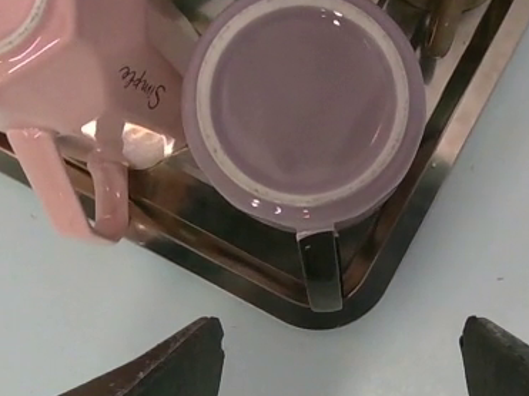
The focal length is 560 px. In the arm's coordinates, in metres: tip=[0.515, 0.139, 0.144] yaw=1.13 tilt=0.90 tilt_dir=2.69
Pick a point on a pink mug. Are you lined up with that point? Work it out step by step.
Pink mug: at (36, 24)
Spot straight below the gripper: (342, 311)
Error right in the picture ≈ -0.086 m
Error up in the picture ≈ 0.087 m
Picture right, in the arm's axes = (cos(yaw), sin(yaw)) = (cos(1.13), sin(1.13)) = (0.427, 0.904)
Picture up, in the arm's axes = (-sin(yaw), cos(yaw)) = (-0.904, 0.427)
Move = error right · picture right + error up · picture up = -0.086 · (0.427, 0.904) + 0.087 · (-0.904, 0.427) = (-0.115, -0.041) m
Target = tip + move = (0.515, 0.139) + (-0.115, -0.041) = (0.400, 0.098) m
Length of the move = √((-0.115)² + (-0.041)²) = 0.122 m
Lined up (within 0.02 m)? 0.122 ≥ 0.02, so no
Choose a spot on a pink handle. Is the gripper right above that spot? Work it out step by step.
Pink handle: at (36, 150)
Spot straight below the gripper: (342, 311)
Error right in the picture ≈ -0.104 m
Error up in the picture ≈ 0.058 m
Picture right, in the arm's axes = (cos(yaw), sin(yaw)) = (cos(1.13), sin(1.13)) = (0.427, 0.904)
Picture up, in the arm's axes = (-sin(yaw), cos(yaw)) = (-0.904, 0.427)
Move = error right · picture right + error up · picture up = -0.104 · (0.427, 0.904) + 0.058 · (-0.904, 0.427) = (-0.097, -0.069) m
Target = tip + move = (0.515, 0.139) + (-0.097, -0.069) = (0.418, 0.070) m
Length of the move = √((-0.097)² + (-0.069)²) = 0.119 m
Lined up (within 0.02 m)? 0.119 ≥ 0.02, so no
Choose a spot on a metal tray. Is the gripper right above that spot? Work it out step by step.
Metal tray: at (183, 220)
Spot straight below the gripper: (342, 311)
Error right in the picture ≈ -0.076 m
Error up in the picture ≈ 0.042 m
Picture right, in the arm's axes = (cos(yaw), sin(yaw)) = (cos(1.13), sin(1.13)) = (0.427, 0.904)
Picture up, in the arm's axes = (-sin(yaw), cos(yaw)) = (-0.904, 0.427)
Move = error right · picture right + error up · picture up = -0.076 · (0.427, 0.904) + 0.042 · (-0.904, 0.427) = (-0.070, -0.051) m
Target = tip + move = (0.515, 0.139) + (-0.070, -0.051) = (0.445, 0.088) m
Length of the move = √((-0.070)² + (-0.051)²) = 0.087 m
Lined up (within 0.02 m)? 0.087 ≥ 0.02, so no
